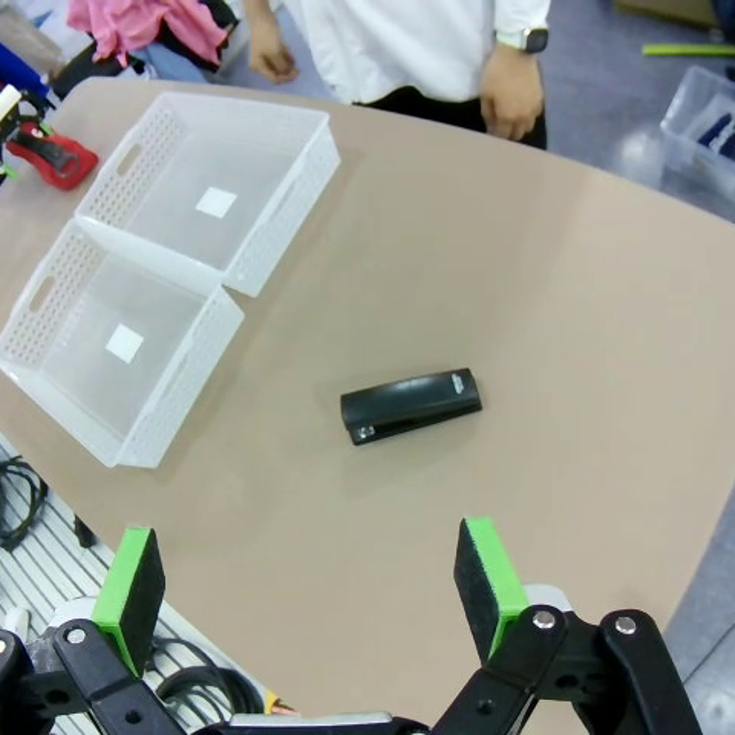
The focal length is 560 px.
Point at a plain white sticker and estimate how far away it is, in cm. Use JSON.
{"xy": [216, 202], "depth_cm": 66.5}
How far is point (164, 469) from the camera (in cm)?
57.2
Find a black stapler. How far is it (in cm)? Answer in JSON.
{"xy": [389, 409], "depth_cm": 45.4}
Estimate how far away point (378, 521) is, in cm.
46.9
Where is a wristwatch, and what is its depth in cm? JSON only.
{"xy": [533, 39], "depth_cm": 53.7}
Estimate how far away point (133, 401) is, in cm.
61.7
